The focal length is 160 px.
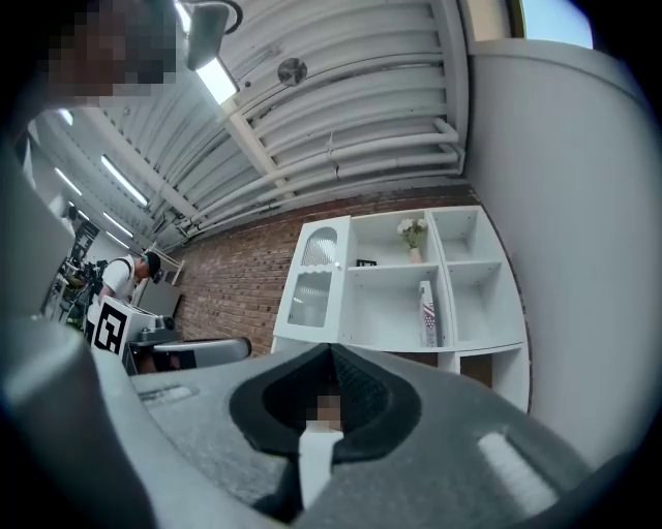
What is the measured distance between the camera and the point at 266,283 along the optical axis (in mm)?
1365

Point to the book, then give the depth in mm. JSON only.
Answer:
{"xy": [426, 313], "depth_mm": 534}

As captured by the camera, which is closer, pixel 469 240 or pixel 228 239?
pixel 469 240

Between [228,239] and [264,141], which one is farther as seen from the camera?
[228,239]

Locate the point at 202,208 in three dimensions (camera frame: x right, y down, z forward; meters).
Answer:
(-2.586, -1.082, 2.512)

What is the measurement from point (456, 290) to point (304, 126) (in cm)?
195.0

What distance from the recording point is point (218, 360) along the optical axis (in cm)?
13.9

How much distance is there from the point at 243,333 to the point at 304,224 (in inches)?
41.24

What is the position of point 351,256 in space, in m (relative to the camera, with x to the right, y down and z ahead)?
(0.105, -0.029, 0.828)

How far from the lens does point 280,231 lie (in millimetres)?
1697

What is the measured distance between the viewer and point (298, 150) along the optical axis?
1543 millimetres

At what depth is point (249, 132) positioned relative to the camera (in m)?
1.29

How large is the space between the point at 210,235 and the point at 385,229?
317.9cm

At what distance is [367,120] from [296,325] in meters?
1.80

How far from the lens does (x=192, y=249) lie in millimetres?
2653

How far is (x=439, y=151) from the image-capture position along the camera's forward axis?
3.376 ft

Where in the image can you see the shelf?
(393,346)

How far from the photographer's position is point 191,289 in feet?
6.17

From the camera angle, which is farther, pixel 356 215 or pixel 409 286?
pixel 356 215
